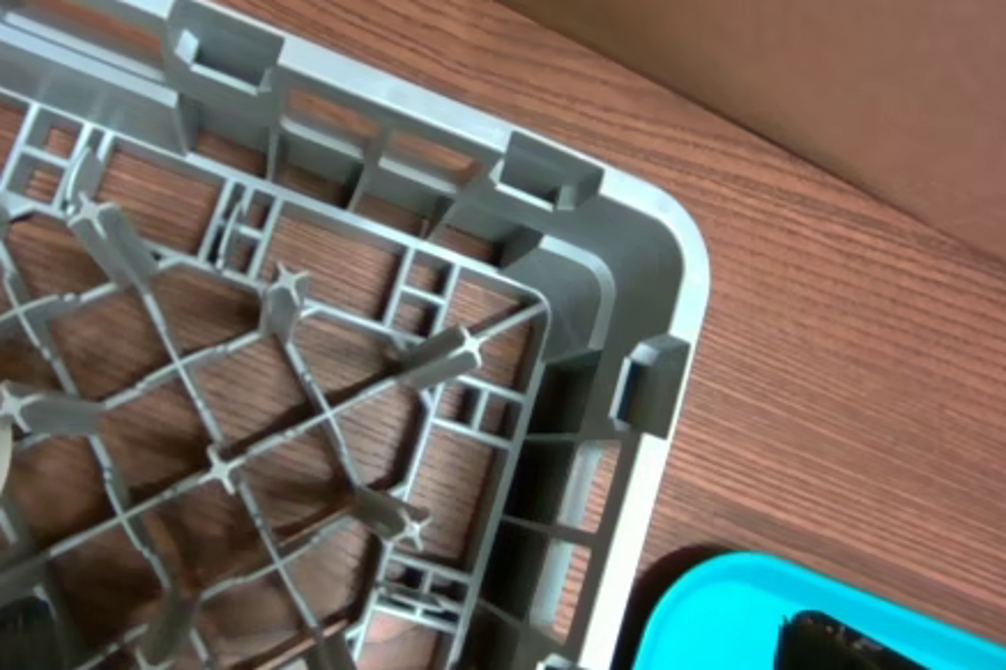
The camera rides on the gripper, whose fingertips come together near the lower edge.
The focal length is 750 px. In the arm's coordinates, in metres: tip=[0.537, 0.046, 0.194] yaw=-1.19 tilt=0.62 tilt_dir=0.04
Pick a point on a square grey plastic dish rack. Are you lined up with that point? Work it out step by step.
Square grey plastic dish rack: pixel (599, 270)
Spot straight below the gripper: (299, 526)
Gap right in the picture ≈ 0.094 m
Gap up in the picture ≈ 0.089 m
Picture right, in the arm's axes = (cos(yaw), sin(yaw)) = (cos(-1.19), sin(-1.19)) = (0.372, -0.928)
Picture up, in the arm's axes = (-sin(yaw), cos(yaw)) = (0.928, 0.372)
Move = gap right × picture right + gap up × picture up = 0.094 × (0.372, -0.928) + 0.089 × (0.928, 0.372) = (0.118, -0.054) m
New position = tip + move = (0.537, 0.046) + (0.118, -0.054) = (0.655, -0.008) m
Distance to move = √(0.118² + (-0.054)²) = 0.130 m
Lined up (within 0.02 m)? 0.130 ≥ 0.02, so no
